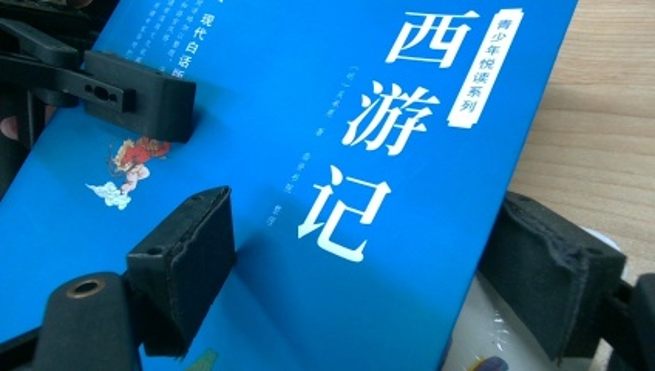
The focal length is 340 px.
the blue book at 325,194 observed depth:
10.4 centimeters
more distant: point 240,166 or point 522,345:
Point 240,166
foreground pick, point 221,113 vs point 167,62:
Point 221,113
